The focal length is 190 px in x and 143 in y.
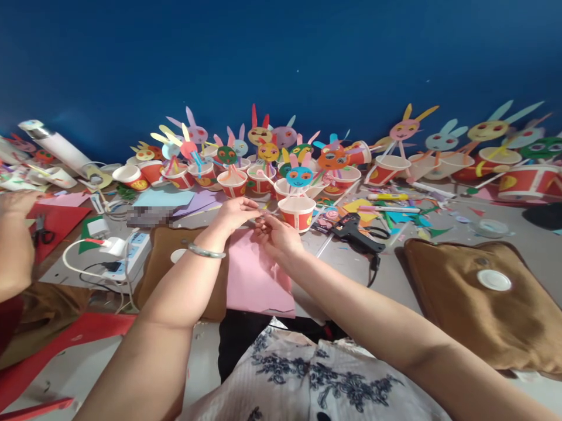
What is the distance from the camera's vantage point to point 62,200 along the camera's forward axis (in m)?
0.448

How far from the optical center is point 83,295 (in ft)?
1.728

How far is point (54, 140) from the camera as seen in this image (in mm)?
382

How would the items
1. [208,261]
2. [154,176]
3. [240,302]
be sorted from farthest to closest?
[154,176] → [240,302] → [208,261]

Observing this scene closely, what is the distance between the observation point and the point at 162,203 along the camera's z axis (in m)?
0.448

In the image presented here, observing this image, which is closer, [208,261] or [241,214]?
[208,261]

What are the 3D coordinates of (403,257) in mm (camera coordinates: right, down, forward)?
(225, 118, 419)

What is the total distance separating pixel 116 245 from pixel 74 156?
0.454m

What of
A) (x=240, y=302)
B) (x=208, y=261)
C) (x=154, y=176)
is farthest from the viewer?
(x=154, y=176)

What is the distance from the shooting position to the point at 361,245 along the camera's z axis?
41.7 cm

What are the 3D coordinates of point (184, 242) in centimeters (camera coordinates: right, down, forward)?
(-18.2, 8.0, 32.1)

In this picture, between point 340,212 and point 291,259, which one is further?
point 340,212

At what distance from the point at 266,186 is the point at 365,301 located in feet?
1.197

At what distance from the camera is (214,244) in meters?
0.300

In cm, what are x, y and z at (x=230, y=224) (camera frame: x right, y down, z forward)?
(-9.3, 3.5, 32.9)

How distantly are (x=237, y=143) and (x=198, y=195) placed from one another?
0.215 meters

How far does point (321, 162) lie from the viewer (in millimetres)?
429

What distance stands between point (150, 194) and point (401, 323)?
24.41 inches

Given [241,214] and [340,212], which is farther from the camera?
[340,212]

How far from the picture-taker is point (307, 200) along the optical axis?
404 mm

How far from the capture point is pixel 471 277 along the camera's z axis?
381mm

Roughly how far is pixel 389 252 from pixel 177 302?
1.342 feet

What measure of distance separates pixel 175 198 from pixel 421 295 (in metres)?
0.580
